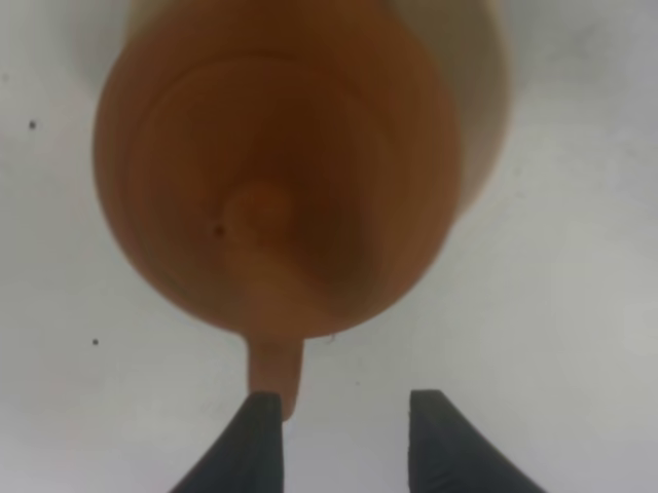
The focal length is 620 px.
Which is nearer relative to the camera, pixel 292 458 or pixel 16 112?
pixel 16 112

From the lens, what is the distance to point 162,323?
0.238 meters

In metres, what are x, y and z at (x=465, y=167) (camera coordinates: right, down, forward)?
(0.041, -0.022, 0.184)

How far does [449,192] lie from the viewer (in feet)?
0.614

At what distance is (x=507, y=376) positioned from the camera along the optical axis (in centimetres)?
22.1

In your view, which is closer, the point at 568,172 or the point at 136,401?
the point at 568,172

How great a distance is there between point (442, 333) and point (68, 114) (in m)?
0.143

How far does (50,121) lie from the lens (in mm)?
202

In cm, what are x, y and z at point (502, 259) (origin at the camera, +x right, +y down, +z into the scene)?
(5.5, 0.5, 19.8)

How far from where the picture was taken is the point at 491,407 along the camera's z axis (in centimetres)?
23.0

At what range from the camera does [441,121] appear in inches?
6.92

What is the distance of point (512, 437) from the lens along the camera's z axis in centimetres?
23.5

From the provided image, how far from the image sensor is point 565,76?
16.6cm

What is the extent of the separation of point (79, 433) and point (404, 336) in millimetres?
157

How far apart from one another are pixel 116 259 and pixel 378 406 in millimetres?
112

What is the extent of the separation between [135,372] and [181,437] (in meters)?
0.037

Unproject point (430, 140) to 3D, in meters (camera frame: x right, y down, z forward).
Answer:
(0.029, -0.029, 0.177)

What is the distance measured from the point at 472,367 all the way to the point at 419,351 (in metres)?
0.019

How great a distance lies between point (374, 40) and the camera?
165mm

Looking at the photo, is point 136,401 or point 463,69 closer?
point 463,69
